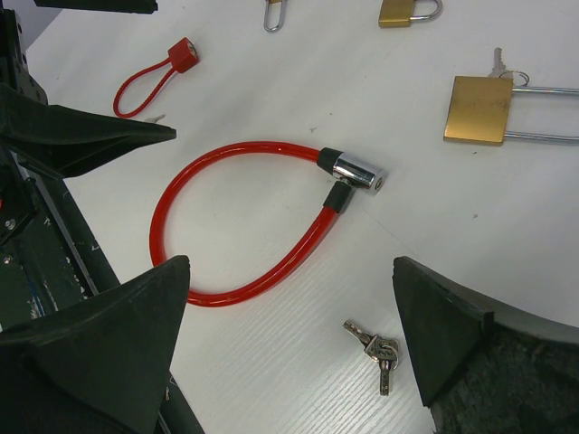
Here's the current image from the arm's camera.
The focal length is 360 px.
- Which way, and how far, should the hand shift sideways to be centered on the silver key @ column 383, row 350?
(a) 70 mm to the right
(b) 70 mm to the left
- (a) 70 mm to the right
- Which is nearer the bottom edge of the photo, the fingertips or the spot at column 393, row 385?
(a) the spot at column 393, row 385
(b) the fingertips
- (a) the spot at column 393, row 385
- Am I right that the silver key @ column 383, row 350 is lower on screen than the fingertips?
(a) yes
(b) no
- (a) yes
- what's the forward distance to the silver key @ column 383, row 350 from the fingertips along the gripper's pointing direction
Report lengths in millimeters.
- 17 mm
